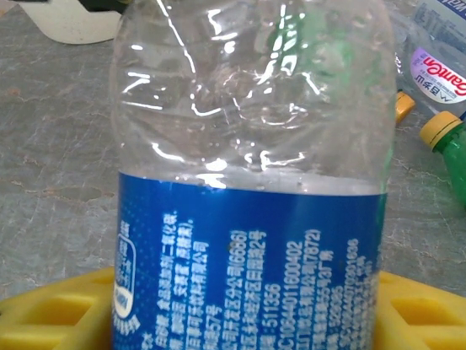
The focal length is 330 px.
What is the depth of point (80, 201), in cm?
31.2
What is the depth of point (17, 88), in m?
0.42
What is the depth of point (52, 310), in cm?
6.9
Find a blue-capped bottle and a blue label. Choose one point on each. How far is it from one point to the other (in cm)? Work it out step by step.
Blue-capped bottle: pixel (249, 156), depth ≈ 6.2 cm
Blue label: pixel (231, 274), depth ≈ 5.2 cm
Offset across the image ≈ 1.9 cm
Depth offset = 6.2 − 5.2 = 1.0 cm
Distance = √(offset across the image² + depth offset²) = √(1.9² + 1.0²) = 2.1 cm
